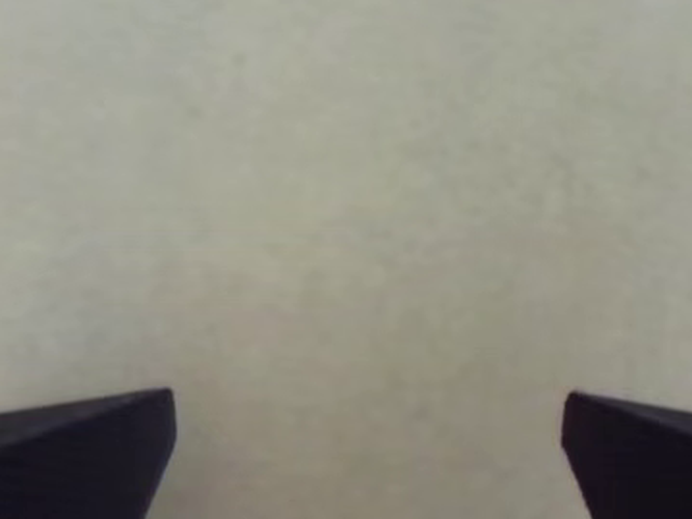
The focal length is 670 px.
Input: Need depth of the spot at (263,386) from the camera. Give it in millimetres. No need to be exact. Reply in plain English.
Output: 164mm from the camera.
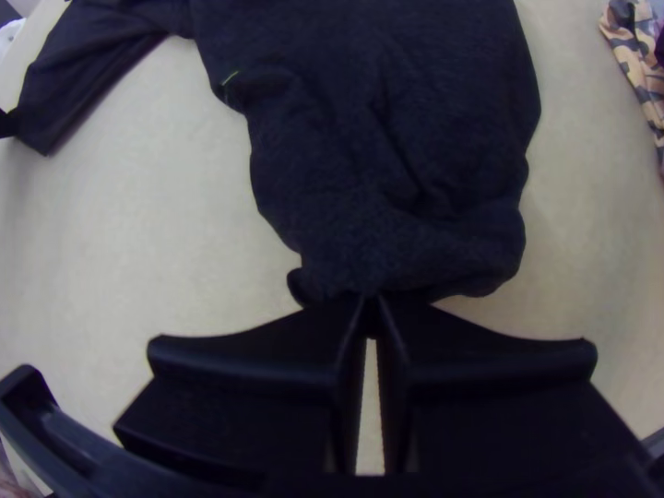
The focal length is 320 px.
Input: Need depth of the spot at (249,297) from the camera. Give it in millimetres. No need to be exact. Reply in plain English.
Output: 169mm from the camera.
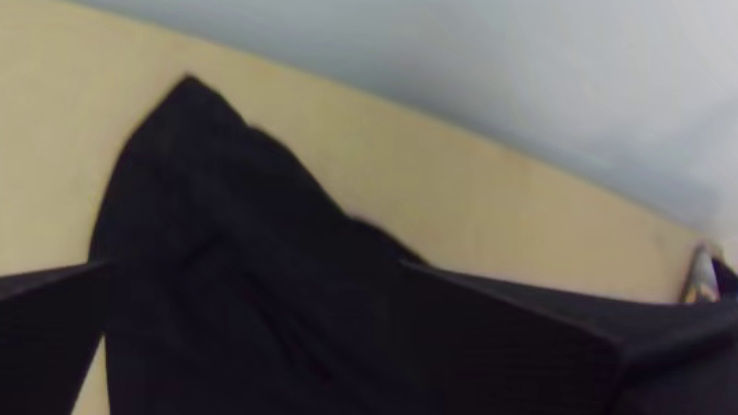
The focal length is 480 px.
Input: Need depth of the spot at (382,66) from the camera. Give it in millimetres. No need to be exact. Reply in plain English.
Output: 406mm from the camera.
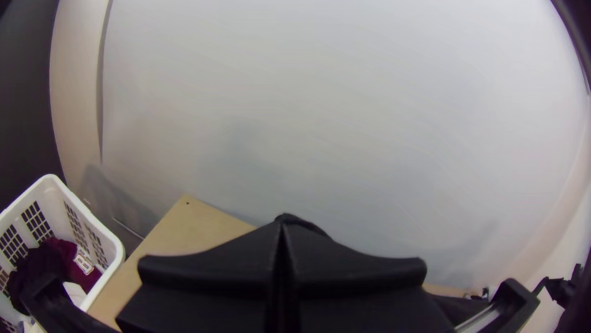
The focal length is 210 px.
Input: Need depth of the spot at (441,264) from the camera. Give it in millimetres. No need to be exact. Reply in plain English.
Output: 509mm from the camera.
